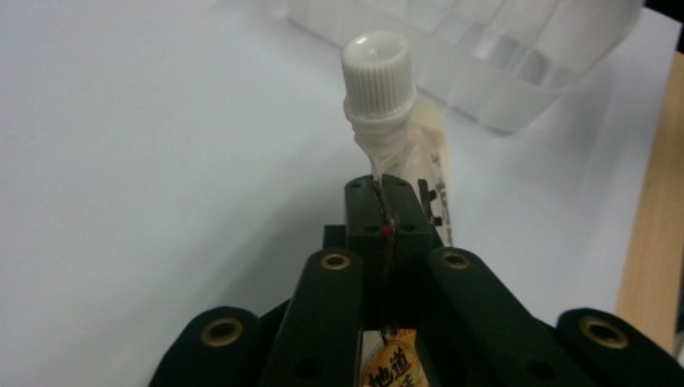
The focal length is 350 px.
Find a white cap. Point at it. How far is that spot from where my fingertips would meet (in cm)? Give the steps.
Where the fingertips would meet: pixel (372, 217), depth ≈ 11.4 cm
White cap: pixel (376, 54), depth ≈ 8.8 cm
Forward = object depth − fingertip depth = 8.8 − 11.4 = -2.6 cm
Right of the fingertips ≈ -0.1 cm
Down from the fingertips ≈ -4.2 cm
Straight-line distance = √(forward² + right² + down²) = √((-2.6)² + (-0.1)² + (-4.2)²) = 4.9 cm
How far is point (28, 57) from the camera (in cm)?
23.9
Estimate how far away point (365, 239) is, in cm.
8.1
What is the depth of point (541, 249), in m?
0.215
